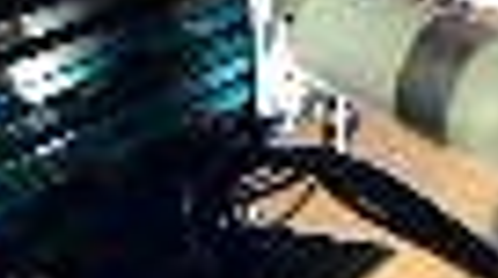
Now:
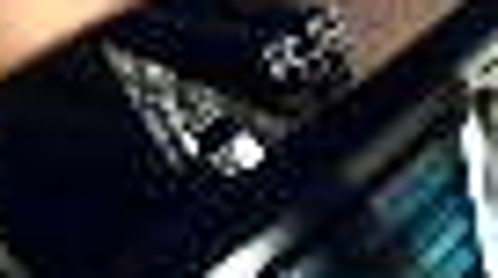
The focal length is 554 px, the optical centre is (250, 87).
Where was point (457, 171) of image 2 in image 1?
[245, 14]
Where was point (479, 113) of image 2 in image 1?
out of view
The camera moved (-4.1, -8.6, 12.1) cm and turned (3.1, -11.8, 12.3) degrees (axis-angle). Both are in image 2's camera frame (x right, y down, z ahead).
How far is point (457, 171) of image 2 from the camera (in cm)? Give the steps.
Match in image 1: (245, 14)
Lens distortion: too large to triangulate
Estimated depth: about 29.6 cm
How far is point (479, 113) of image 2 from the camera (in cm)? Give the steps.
Match in image 1: out of view, so can't triangulate
Estimated depth: about 28.5 cm
